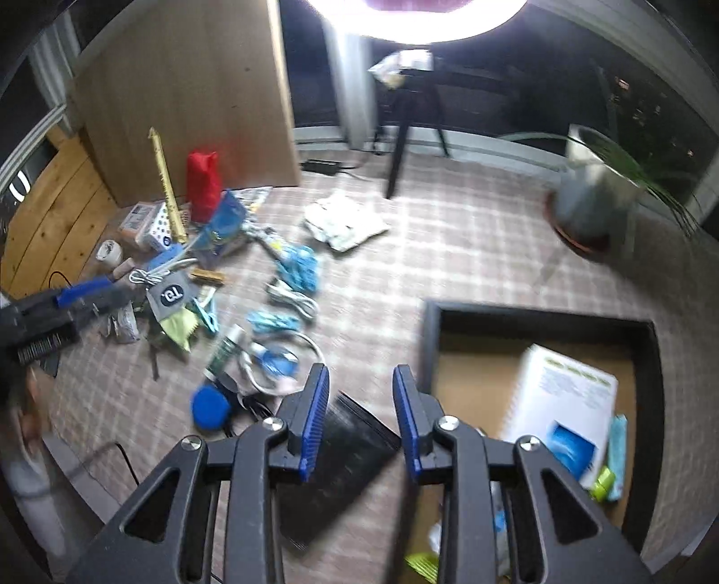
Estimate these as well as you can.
Between pixel (308, 84) and pixel (372, 365), what's closest to the camera? Return JSON.

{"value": "pixel (372, 365)"}

What's the camera depth reading for pixel (398, 221)? In meters, please. No need to be exact. Return JSON.

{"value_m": 0.36}

How far does pixel (149, 381) lie from the point of view of this shot? In meters, please. No need to be exact. Return JSON.

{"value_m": 0.28}

Depth of pixel (221, 204) from the viewer? In meters, please. No need to be exact. Return JSON.

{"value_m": 0.35}

Estimate how far from the lens pixel (473, 277) is. In meters, please. No need to be exact. Return JSON.

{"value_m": 0.31}

distance pixel (400, 302) and pixel (372, 365)
In meters, please. No need to be exact. Return JSON.

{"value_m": 0.08}

how far away is pixel (473, 277) from pixel (308, 84)
In meters, please. No need to be exact. Return JSON.

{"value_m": 0.42}

